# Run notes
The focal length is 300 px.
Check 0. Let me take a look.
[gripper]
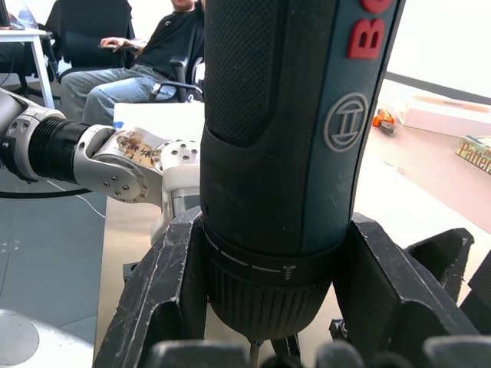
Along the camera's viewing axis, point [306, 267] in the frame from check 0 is 7 centimeters out.
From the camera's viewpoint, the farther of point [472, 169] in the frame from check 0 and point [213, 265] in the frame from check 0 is point [472, 169] in the frame from check 0.
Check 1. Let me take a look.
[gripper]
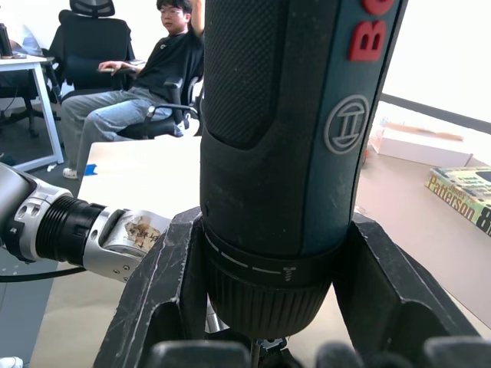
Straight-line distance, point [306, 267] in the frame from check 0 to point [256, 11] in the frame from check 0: 5 centimeters.
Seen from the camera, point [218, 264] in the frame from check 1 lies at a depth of 7 centimeters.
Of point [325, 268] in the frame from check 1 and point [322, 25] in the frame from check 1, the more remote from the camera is point [325, 268] in the frame from check 1.
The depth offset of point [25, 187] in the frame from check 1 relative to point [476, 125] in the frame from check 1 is -54 centimeters.
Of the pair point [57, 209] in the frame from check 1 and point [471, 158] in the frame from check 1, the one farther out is point [471, 158] in the frame from check 1.
